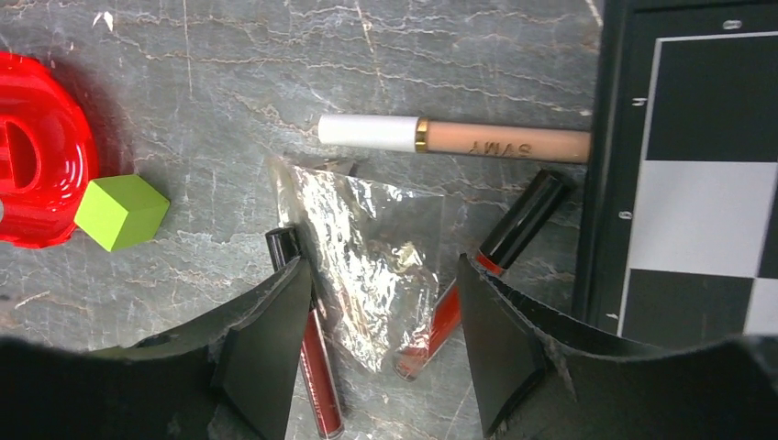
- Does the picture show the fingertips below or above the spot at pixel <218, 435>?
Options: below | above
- above
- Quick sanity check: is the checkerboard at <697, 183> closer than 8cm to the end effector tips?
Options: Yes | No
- No
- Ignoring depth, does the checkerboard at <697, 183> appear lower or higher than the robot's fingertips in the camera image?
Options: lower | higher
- higher
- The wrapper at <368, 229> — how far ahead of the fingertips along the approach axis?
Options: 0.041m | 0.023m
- 0.023m
